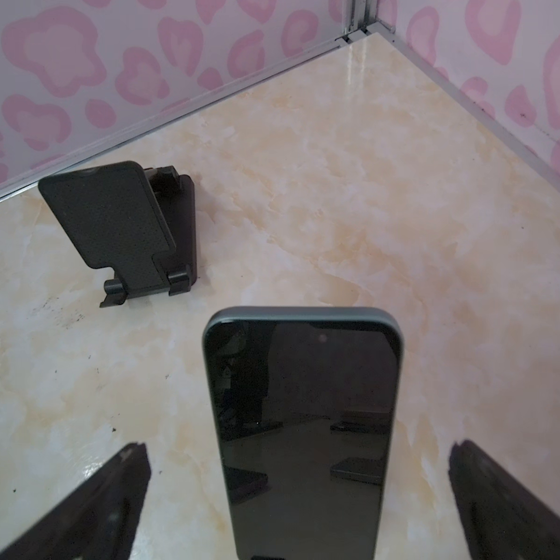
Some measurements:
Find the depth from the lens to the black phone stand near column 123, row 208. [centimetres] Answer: 22
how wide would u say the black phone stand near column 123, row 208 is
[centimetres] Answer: 10
